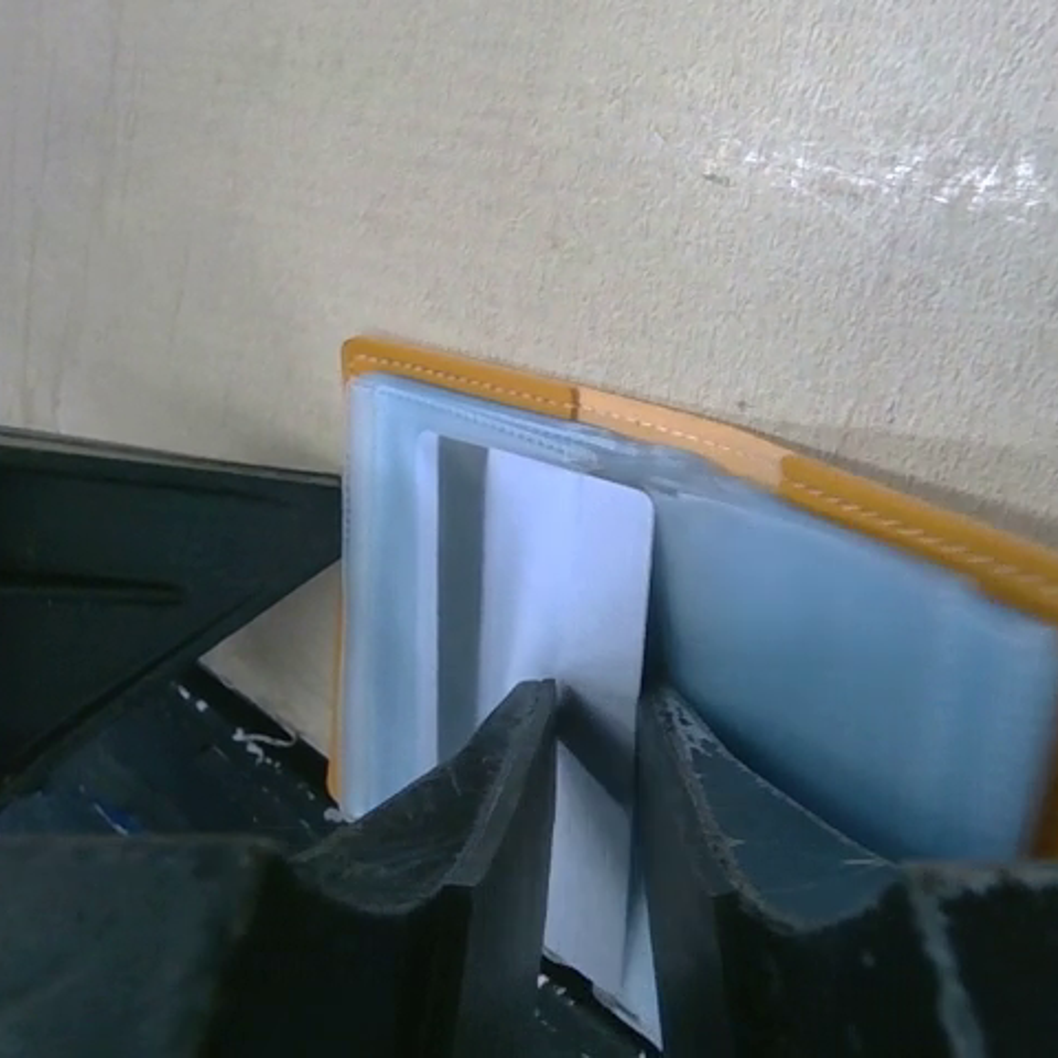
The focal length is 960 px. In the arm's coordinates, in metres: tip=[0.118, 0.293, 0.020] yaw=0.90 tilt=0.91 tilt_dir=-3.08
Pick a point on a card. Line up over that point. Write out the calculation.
Card: at (569, 574)
Spot straight below the gripper: (593, 711)
Error right in the picture ≈ -0.004 m
Error up in the picture ≈ 0.021 m
Picture right, in the arm's axes = (cos(yaw), sin(yaw)) = (cos(0.90), sin(0.90)) = (0.622, 0.783)
Picture up, in the arm's axes = (-sin(yaw), cos(yaw)) = (-0.783, 0.622)
Move = error right × picture right + error up × picture up = -0.004 × (0.622, 0.783) + 0.021 × (-0.783, 0.622) = (-0.019, 0.010) m
Target = tip + move = (0.118, 0.293) + (-0.019, 0.010) = (0.099, 0.303) m
Length of the move = √((-0.019)² + 0.010²) = 0.021 m
Lined up before the move (within 0.02 m)? 0.021 ≥ 0.02, so no
